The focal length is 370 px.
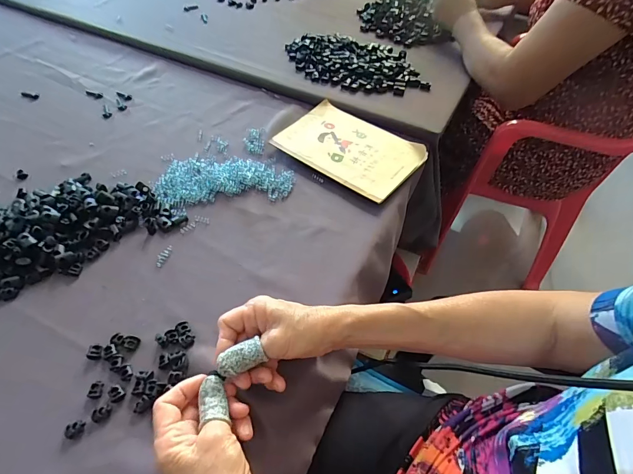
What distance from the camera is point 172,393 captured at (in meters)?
0.315

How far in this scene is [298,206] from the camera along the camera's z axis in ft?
1.708

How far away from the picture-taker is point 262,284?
17.15 inches

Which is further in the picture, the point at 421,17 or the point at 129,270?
the point at 421,17

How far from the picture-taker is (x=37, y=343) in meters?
0.391

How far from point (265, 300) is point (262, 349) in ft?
0.150

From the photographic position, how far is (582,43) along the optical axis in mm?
551

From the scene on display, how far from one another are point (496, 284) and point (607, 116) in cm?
108.8

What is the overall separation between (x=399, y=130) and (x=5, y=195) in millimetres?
593

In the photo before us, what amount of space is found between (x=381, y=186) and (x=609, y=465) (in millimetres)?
388

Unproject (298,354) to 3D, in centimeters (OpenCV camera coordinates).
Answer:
(-1.6, 10.6, 33.6)

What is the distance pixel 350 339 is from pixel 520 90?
56.1cm

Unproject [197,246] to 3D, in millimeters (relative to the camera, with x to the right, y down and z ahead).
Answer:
(-148, 12, 467)

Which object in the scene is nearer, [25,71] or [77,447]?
[77,447]

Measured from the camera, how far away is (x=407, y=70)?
70.7 cm

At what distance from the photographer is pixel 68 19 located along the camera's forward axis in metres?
0.906

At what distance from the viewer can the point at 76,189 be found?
0.516 m

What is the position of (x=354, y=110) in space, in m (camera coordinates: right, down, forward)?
(0.067, -0.220, 0.638)

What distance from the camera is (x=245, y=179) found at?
539mm

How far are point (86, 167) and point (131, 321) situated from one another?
0.292 meters

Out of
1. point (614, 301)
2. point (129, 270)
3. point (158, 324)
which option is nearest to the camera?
point (614, 301)

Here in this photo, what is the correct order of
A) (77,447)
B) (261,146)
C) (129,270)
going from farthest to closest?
(261,146)
(129,270)
(77,447)
